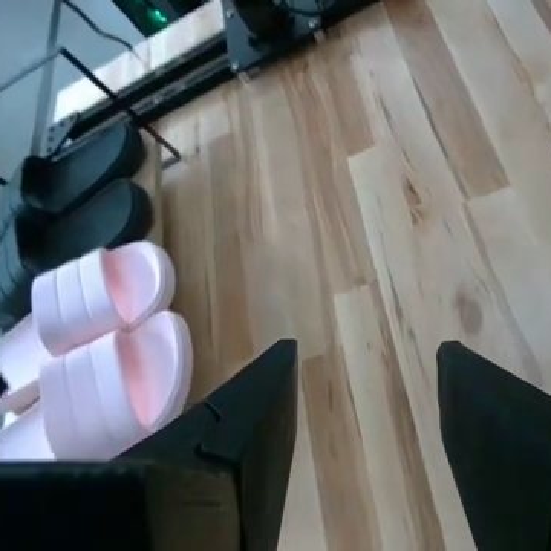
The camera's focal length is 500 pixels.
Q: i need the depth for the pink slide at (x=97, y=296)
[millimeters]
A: 445
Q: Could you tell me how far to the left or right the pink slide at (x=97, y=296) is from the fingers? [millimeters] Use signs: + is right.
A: -220
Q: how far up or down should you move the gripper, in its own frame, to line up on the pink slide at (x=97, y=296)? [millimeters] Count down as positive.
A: 110
